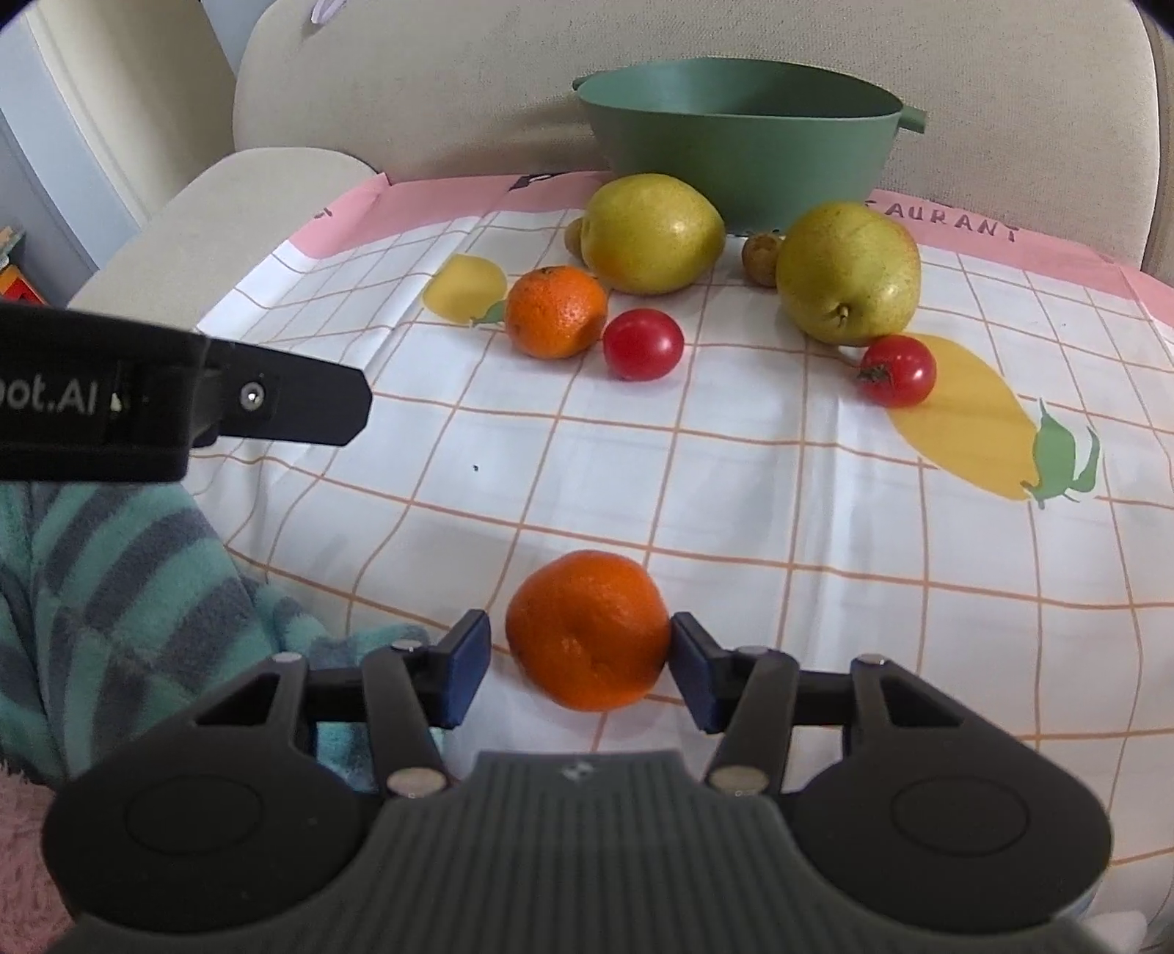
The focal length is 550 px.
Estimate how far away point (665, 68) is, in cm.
30.4
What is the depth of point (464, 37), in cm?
34.3
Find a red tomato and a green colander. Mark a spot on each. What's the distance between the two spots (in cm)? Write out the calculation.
Red tomato: pixel (642, 339), depth ≈ 20.8 cm
Green colander: pixel (772, 140), depth ≈ 19.9 cm
Difference in the image plane ≈ 11.6 cm
Depth difference = 20.8 - 19.9 = 0.9 cm
Distance = sqrt(difference in the image plane^2 + depth difference^2) = sqrt(11.6^2 + 0.9^2) = 11.6 cm
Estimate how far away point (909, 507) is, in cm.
16.8
